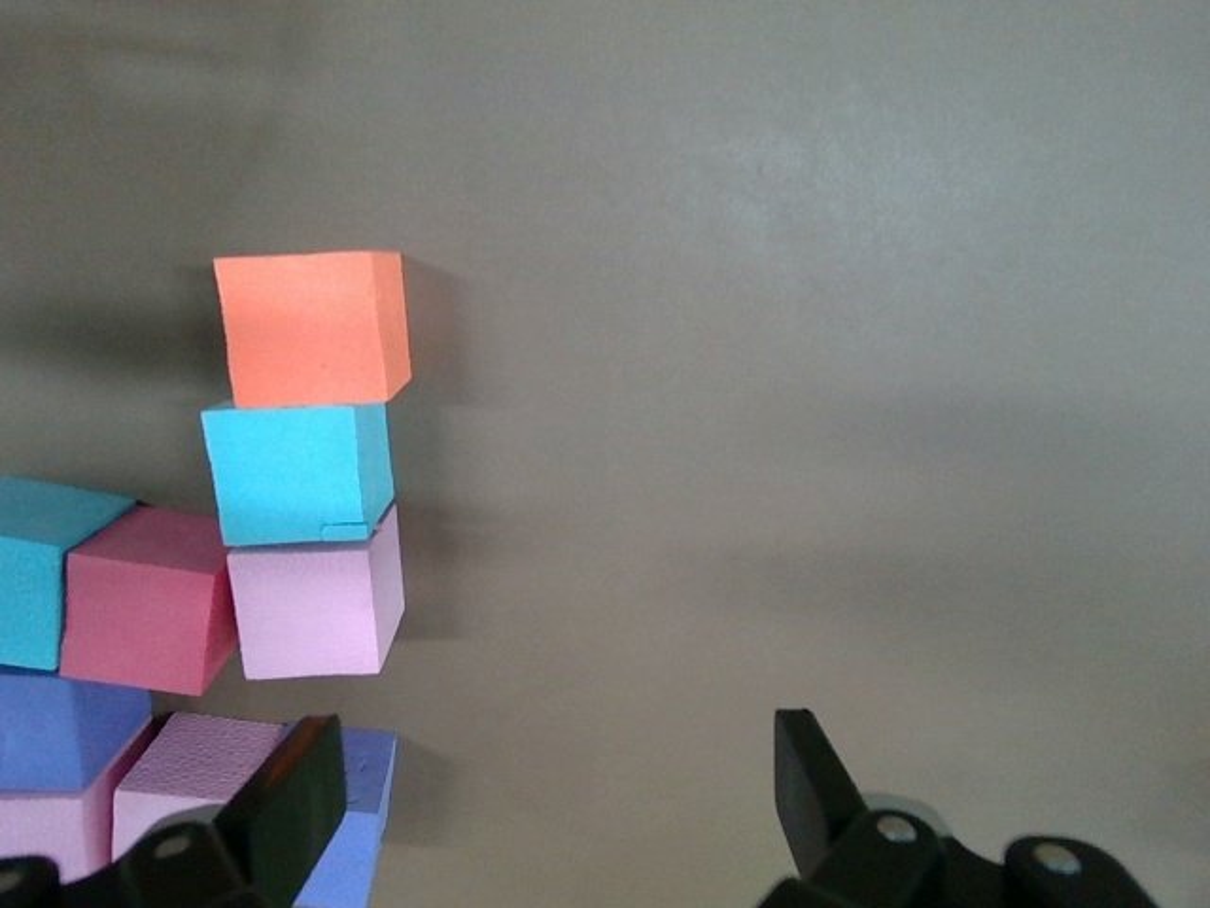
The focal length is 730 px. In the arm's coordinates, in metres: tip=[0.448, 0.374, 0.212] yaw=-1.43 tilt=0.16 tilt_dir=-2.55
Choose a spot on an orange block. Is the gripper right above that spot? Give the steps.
Orange block: at (312, 322)
Spot straight below the gripper: (553, 466)
Gap right in the image ≈ -0.093 m
Gap up in the image ≈ 0.079 m
Image right, in the arm's axes = (cos(yaw), sin(yaw)) = (cos(-1.43), sin(-1.43)) = (0.140, -0.990)
Image up, in the arm's axes = (-sin(yaw), cos(yaw)) = (0.990, 0.140)
Move = gap right × image right + gap up × image up = -0.093 × (0.140, -0.990) + 0.079 × (0.990, 0.140) = (0.065, 0.103) m
Goal = tip + move = (0.448, 0.374) + (0.065, 0.103) = (0.513, 0.477) m
Distance to move = √(0.065² + 0.103²) = 0.122 m
Lined up (within 0.02 m)? 0.122 ≥ 0.02, so no
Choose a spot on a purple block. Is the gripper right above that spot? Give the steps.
Purple block: at (316, 606)
Spot straight below the gripper: (553, 466)
Gap right in the image ≈ -0.104 m
Gap up in the image ≈ -0.041 m
Image right, in the arm's axes = (cos(yaw), sin(yaw)) = (cos(-1.43), sin(-1.43)) = (0.140, -0.990)
Image up, in the arm's axes = (-sin(yaw), cos(yaw)) = (0.990, 0.140)
Move = gap right × image right + gap up × image up = -0.104 × (0.140, -0.990) + (-0.041) × (0.990, 0.140) = (-0.055, 0.097) m
Goal = tip + move = (0.448, 0.374) + (-0.055, 0.097) = (0.393, 0.471) m
Distance to move = √((-0.055)² + 0.097²) = 0.112 m
Lined up (within 0.02 m)? 0.112 ≥ 0.02, so no
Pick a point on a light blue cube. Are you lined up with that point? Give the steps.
Light blue cube: at (299, 473)
Spot straight below the gripper: (553, 466)
Gap right in the image ≈ -0.106 m
Gap up in the image ≈ 0.017 m
Image right, in the arm's axes = (cos(yaw), sin(yaw)) = (cos(-1.43), sin(-1.43)) = (0.140, -0.990)
Image up, in the arm's axes = (-sin(yaw), cos(yaw)) = (0.990, 0.140)
Move = gap right × image right + gap up × image up = -0.106 × (0.140, -0.990) + 0.017 × (0.990, 0.140) = (0.002, 0.107) m
Goal = tip + move = (0.448, 0.374) + (0.002, 0.107) = (0.450, 0.481) m
Distance to move = √(0.002² + 0.107²) = 0.107 m
Lined up (within 0.02 m)? 0.107 ≥ 0.02, so no
